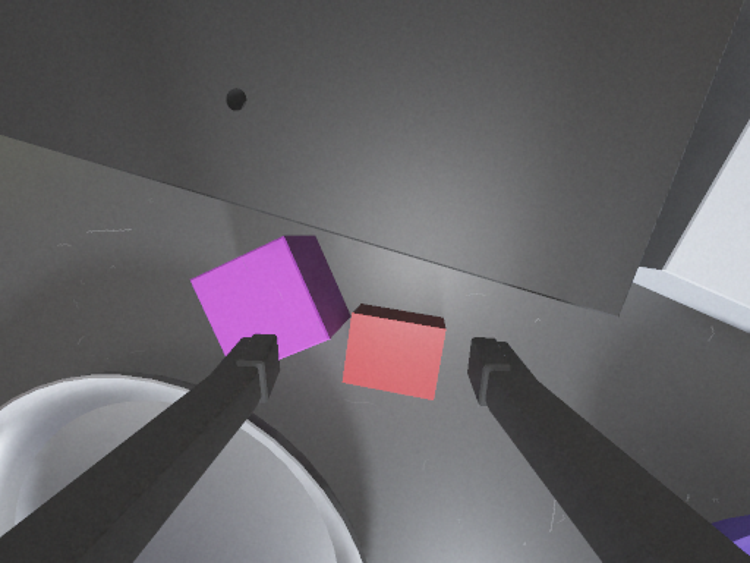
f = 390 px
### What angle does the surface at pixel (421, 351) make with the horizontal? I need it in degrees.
0

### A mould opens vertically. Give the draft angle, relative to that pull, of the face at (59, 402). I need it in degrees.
54

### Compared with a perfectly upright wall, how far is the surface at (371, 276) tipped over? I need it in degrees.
90

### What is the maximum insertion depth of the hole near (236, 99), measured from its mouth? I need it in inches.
0.3

